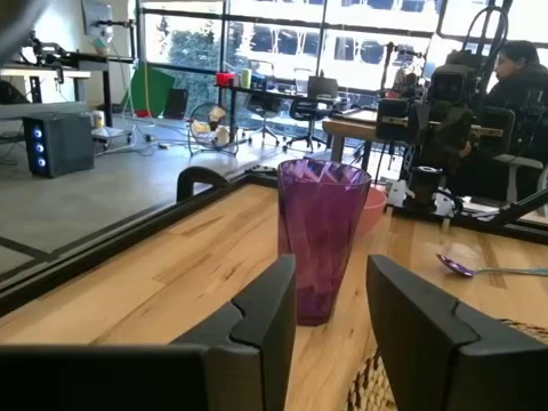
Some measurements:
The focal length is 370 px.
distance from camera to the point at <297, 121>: 4.85 m
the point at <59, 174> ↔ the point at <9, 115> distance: 0.60 m
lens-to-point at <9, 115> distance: 3.18 m
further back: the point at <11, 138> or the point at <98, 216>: The point at <11, 138>
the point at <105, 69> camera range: 4.35 m
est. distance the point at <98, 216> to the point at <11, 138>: 1.47 m
